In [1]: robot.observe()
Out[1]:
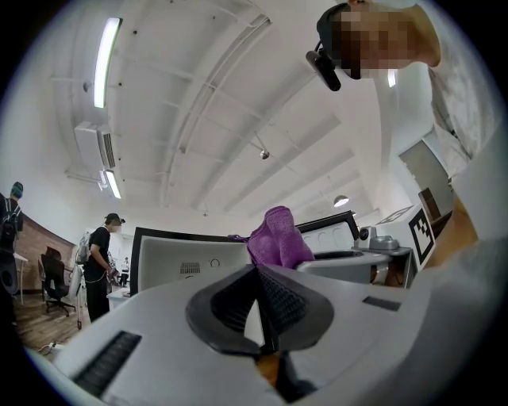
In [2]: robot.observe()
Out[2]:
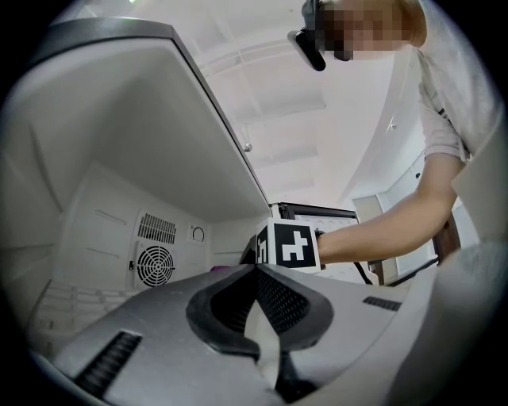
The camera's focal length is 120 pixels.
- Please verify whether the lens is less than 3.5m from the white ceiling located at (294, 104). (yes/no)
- yes
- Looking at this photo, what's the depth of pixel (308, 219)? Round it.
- 0.4m
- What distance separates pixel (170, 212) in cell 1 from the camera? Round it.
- 4.4m
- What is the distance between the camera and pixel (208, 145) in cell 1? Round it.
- 2.7m
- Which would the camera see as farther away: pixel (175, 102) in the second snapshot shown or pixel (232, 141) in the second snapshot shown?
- pixel (232, 141) in the second snapshot shown
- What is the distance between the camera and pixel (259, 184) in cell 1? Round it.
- 4.2m
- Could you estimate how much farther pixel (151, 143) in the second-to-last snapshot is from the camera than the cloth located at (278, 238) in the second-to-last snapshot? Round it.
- 2.0m
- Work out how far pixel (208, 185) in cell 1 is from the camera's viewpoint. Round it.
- 4.0m
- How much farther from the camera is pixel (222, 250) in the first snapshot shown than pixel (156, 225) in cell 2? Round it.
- 0.4m
